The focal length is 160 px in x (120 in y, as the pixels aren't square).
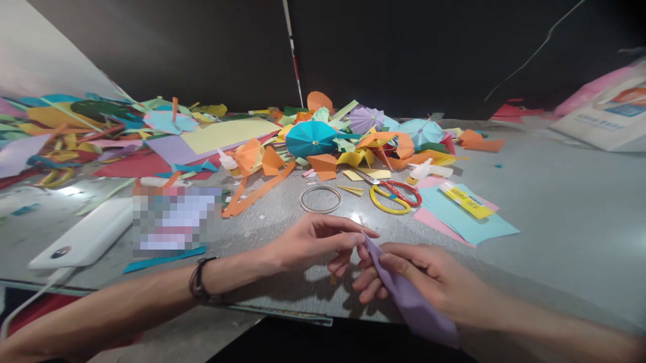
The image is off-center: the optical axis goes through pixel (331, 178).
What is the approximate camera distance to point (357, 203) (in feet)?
1.116

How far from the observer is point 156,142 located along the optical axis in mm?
525

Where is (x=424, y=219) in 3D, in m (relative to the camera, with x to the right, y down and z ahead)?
(0.178, 0.103, 0.312)

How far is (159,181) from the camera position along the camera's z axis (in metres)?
0.369

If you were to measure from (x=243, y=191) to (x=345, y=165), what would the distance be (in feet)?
0.848

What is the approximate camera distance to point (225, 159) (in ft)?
1.156

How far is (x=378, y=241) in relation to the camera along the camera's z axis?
10.97 inches

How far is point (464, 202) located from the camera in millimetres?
327

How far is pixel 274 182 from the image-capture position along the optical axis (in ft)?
1.281

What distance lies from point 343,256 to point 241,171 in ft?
1.067

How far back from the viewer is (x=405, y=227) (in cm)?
29.8

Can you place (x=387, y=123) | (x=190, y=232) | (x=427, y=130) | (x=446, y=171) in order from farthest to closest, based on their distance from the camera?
1. (x=387, y=123)
2. (x=427, y=130)
3. (x=446, y=171)
4. (x=190, y=232)

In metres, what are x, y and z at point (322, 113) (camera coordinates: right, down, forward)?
(-0.026, -0.253, 0.474)

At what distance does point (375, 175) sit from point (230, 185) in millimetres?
346

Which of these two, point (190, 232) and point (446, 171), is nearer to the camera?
point (190, 232)

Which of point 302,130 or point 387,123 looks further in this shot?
point 387,123

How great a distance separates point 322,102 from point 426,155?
0.493 metres

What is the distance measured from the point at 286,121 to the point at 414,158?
0.470 meters

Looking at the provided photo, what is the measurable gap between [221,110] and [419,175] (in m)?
0.894

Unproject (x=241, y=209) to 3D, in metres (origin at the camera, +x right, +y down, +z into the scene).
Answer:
(-0.179, 0.080, 0.327)

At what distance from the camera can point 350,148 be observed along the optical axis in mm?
421

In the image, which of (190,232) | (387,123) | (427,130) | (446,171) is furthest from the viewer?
(387,123)

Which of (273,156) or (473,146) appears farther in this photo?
(473,146)
